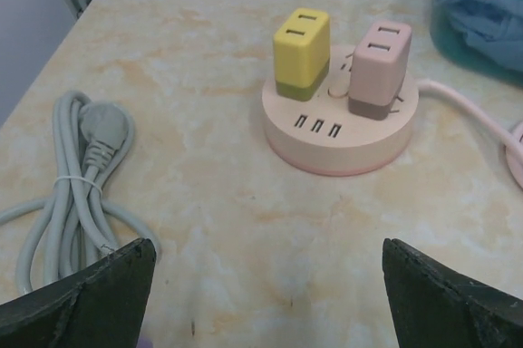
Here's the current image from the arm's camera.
Horizontally, the white power strip socket at pixel [333, 142] is offset from the gripper to the right.
Horizontally, the yellow plug is offset from the gripper to the right.
Along where the gripper points, the separation between its tips and the white power strip socket at pixel [333, 142] is 0.10 meters.
The yellow plug lies at roughly 0.24 meters from the camera.
